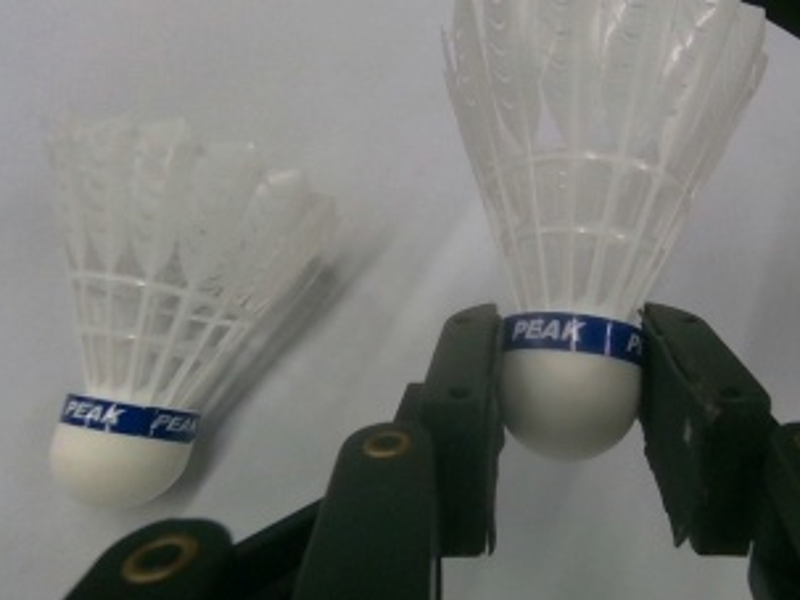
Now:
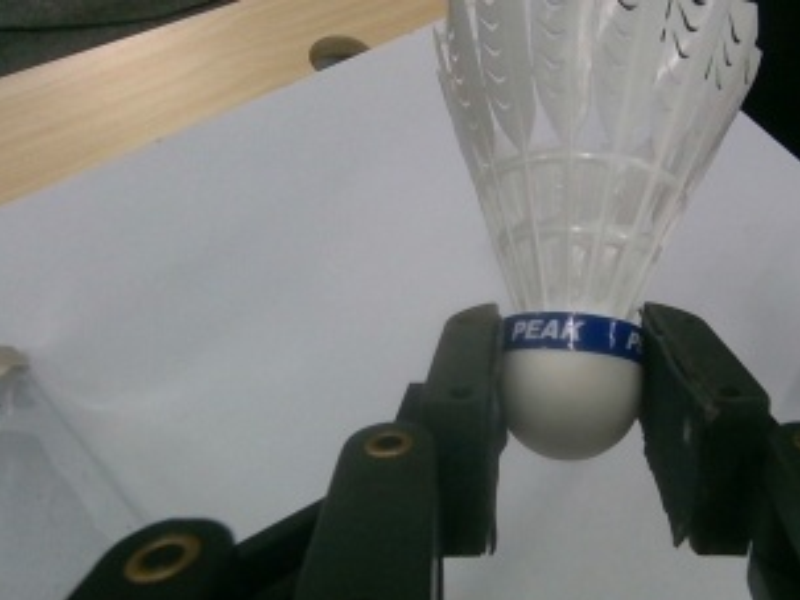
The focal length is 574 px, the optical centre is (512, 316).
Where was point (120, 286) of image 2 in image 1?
out of view
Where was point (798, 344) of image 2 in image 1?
[744, 274]
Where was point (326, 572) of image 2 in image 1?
on the gripper
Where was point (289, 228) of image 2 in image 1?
out of view
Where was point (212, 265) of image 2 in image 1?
out of view
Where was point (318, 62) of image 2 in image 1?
out of view
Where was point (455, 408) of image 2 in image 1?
on the gripper
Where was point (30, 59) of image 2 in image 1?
out of view
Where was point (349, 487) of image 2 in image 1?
on the gripper
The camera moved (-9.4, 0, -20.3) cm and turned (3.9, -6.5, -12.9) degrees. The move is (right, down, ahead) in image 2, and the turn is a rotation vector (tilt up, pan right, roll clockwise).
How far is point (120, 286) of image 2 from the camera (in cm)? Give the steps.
Match in image 1: out of view, so can't triangulate
Depth by eye ≈ 29.7 cm
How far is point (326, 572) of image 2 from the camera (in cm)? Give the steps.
Match in image 1: it moves with the camera, so can't triangulate
Depth by eye ≈ 5.2 cm
